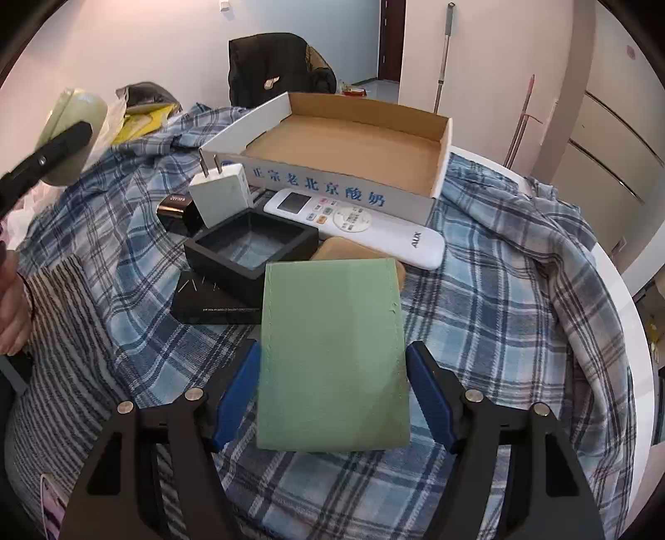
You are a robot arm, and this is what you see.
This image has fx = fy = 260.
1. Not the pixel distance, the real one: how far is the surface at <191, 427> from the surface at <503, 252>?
~9.5 in
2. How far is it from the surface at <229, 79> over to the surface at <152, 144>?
~51.6 in
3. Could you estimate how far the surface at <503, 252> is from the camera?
~7.4 in
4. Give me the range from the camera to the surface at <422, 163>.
~9.9 in
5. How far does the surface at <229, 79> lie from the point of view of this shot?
~42.3 in
